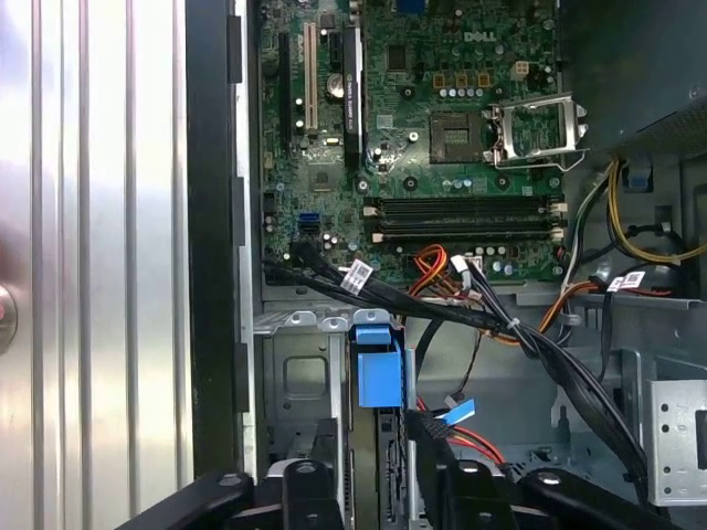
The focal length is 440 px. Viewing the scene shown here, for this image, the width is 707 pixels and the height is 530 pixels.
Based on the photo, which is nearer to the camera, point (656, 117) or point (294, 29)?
point (656, 117)

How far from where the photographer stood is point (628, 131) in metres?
0.286

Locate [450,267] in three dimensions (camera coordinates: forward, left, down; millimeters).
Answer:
(299, -68, -1)

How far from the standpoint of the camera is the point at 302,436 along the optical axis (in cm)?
36.5

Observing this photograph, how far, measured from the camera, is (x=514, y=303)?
1.201ft

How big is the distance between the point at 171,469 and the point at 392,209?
28.5 cm

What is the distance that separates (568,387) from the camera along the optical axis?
0.261m

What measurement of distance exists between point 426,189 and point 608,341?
0.171m

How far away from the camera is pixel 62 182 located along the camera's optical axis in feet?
1.212

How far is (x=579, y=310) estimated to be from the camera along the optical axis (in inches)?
12.97

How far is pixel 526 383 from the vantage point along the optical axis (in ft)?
1.224

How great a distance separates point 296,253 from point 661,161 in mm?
302

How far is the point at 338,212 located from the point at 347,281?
0.296 ft

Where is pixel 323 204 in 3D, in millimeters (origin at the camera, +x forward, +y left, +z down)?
(355, 22, -53)

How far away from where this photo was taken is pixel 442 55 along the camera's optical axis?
0.359m

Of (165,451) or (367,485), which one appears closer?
(367,485)

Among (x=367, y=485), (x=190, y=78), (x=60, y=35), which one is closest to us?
(x=190, y=78)

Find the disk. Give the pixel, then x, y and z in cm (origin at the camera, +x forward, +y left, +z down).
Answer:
(376, 377), at (21.3, -1.2, 5.2)
